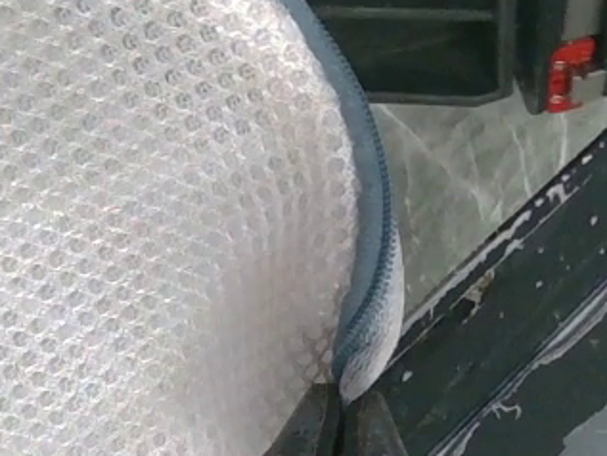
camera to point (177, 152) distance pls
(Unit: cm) Roughly 14.4 cm
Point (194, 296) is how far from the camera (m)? Roughly 0.154 m
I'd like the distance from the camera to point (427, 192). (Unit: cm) Roughly 35.1 cm
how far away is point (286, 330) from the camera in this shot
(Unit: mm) Roughly 146 mm
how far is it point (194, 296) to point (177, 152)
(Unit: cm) Roughly 2.7 cm
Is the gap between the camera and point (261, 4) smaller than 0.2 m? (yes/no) Yes
